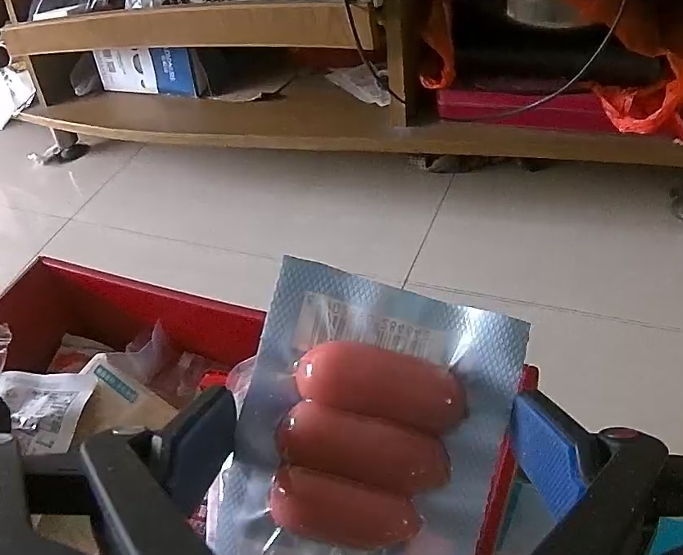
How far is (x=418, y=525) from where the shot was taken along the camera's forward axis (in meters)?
0.129

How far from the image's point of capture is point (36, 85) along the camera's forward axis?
99.5cm

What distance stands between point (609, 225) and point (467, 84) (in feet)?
0.887

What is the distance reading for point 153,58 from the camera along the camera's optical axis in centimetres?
90.9

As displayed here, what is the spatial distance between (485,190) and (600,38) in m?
0.276

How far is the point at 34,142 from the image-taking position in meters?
1.204

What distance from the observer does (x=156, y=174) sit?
1.012 m

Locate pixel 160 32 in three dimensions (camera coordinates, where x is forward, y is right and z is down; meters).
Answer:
(0.766, -0.251, -0.333)

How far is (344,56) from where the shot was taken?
2.988ft

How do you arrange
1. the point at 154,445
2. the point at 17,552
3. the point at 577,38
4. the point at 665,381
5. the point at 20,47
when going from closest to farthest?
the point at 17,552 < the point at 154,445 < the point at 665,381 < the point at 577,38 < the point at 20,47

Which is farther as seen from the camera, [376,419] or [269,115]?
[269,115]

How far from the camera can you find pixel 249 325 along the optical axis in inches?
11.07

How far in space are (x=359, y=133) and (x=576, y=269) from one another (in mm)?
332

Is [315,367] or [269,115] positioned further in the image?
[269,115]

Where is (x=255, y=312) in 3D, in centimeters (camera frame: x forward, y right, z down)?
(27.9, -3.9, 1.6)

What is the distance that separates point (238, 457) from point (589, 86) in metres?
0.677

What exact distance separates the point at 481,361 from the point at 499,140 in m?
0.636

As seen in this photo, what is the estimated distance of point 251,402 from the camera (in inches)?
5.62

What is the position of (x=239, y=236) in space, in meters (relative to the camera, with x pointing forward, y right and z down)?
(0.860, -0.145, -0.058)

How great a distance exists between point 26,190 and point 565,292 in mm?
970

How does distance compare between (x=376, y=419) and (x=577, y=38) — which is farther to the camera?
(x=577, y=38)

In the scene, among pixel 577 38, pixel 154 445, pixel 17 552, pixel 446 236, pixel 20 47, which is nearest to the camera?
pixel 17 552

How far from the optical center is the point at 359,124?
0.810 metres
